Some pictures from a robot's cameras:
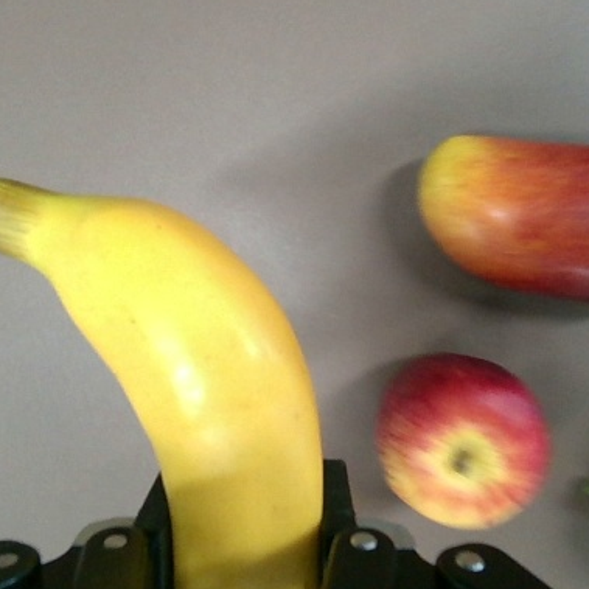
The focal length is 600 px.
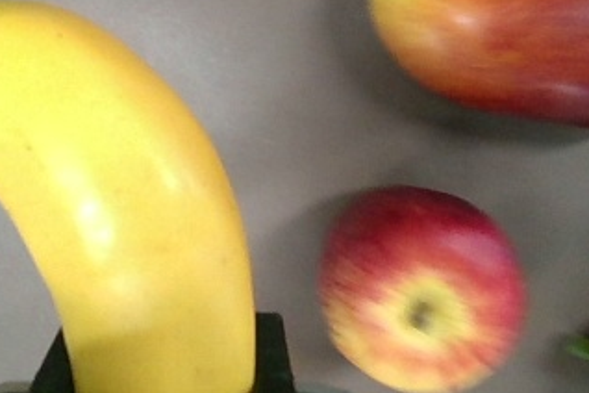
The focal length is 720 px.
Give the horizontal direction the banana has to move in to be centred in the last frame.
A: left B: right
B

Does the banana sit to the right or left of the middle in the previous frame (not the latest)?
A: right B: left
B

